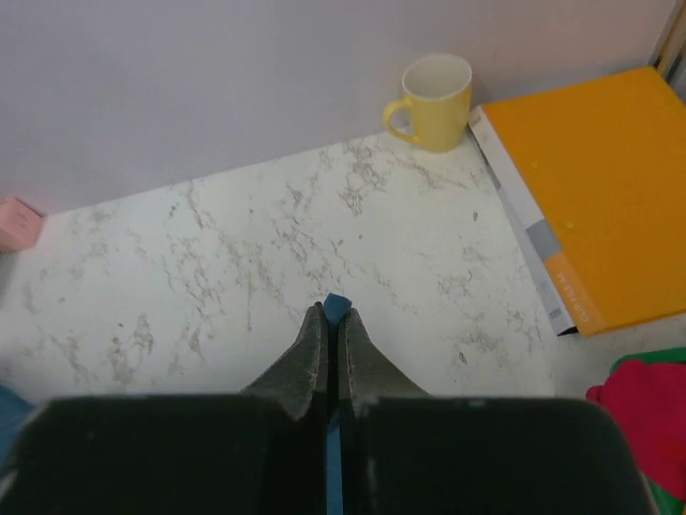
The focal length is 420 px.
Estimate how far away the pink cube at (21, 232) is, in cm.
66.7
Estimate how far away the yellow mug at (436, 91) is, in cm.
49.4
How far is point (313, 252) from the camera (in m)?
0.537
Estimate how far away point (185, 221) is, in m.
0.616
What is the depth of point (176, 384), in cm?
49.3
